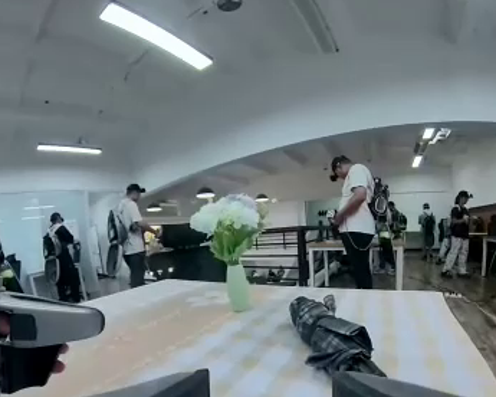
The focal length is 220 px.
camera-to-umbrella near (334, 333) distance ... 0.8 ft.
depth reading for the surface at (175, 289) ... 2.7 ft.
depth at the surface at (250, 145) ... 11.9 ft.
camera-to-surface at (207, 167) distance ... 13.6 ft.
spatial distance the umbrella near (334, 333) to the surface at (175, 289) ... 2.5 ft.
farther target (the surface at (205, 322), the surface at (273, 139)) ... The surface at (273, 139).
farther from camera (the surface at (229, 318) vs the surface at (177, 148)) ... The surface at (177, 148).
